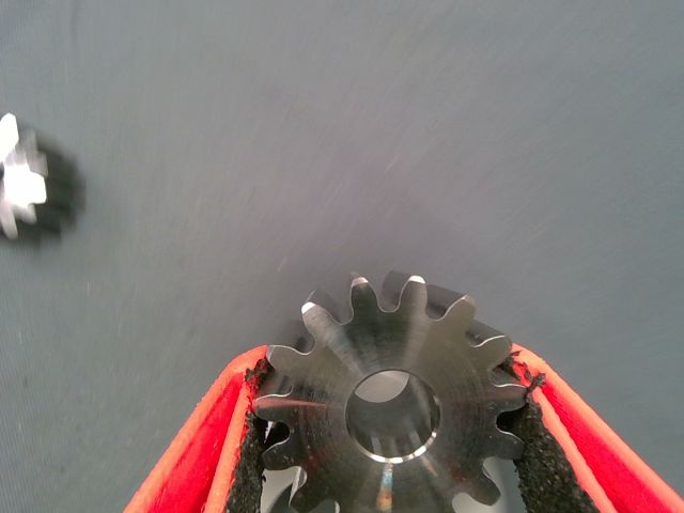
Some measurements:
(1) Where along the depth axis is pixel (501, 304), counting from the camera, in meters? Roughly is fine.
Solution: roughly 0.17 m
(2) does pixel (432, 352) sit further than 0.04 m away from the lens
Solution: yep
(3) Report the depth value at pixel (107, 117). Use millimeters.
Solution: roughly 167 mm
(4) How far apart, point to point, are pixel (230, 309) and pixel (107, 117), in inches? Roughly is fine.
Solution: roughly 4 in
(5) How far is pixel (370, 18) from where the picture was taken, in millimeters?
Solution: roughly 176 mm
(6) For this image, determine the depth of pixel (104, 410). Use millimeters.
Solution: roughly 160 mm
